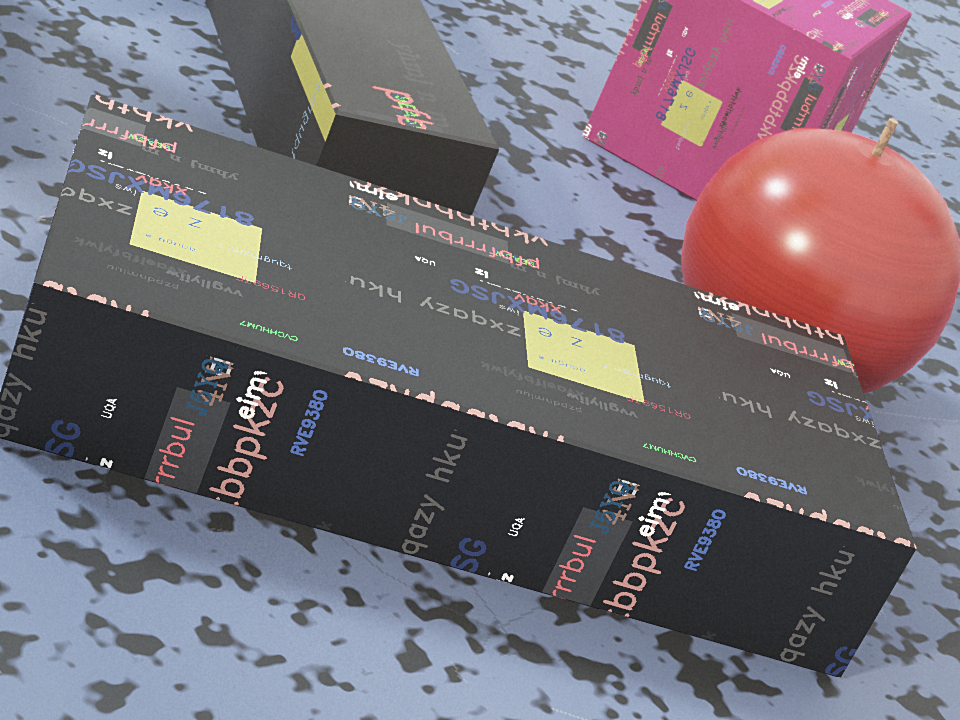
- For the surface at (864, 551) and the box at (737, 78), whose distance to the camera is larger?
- The box at (737, 78)
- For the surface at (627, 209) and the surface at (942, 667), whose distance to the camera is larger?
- The surface at (627, 209)
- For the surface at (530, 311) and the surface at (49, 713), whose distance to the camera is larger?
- The surface at (530, 311)
